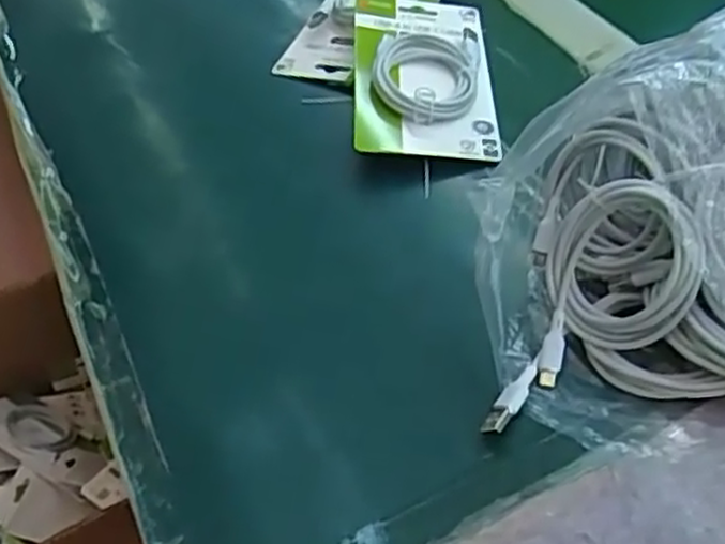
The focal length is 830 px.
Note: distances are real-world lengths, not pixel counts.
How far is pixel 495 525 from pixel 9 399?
756 millimetres

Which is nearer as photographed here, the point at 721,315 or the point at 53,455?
the point at 721,315

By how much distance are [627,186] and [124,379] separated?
11.26 inches

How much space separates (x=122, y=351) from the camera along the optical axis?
1.564ft

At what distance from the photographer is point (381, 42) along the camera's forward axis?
0.611m

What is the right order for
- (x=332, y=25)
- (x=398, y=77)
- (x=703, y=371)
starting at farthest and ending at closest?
(x=332, y=25)
(x=398, y=77)
(x=703, y=371)

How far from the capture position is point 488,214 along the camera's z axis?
17.28 inches

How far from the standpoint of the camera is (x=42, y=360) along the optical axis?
96.5cm

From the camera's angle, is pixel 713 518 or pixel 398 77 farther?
pixel 398 77

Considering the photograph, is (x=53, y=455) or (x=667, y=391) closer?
(x=667, y=391)

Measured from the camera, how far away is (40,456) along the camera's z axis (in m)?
0.894

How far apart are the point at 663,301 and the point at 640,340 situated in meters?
0.024

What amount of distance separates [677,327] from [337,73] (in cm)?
34.1

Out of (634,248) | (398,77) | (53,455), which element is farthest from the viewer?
(53,455)

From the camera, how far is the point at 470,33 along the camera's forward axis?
24.57 inches

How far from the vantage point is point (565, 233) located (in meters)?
0.431

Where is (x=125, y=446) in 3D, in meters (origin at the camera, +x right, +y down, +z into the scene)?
(-0.122, 0.090, 0.431)

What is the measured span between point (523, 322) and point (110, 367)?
23.5 cm

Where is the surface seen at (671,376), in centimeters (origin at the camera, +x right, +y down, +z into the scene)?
(15.6, 5.2, 41.3)

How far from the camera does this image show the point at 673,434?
0.399m

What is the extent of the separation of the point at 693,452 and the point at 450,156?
0.252 metres

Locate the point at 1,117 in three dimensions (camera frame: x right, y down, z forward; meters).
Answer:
(-0.937, -0.402, 2.169)

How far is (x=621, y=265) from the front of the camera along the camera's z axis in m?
0.455
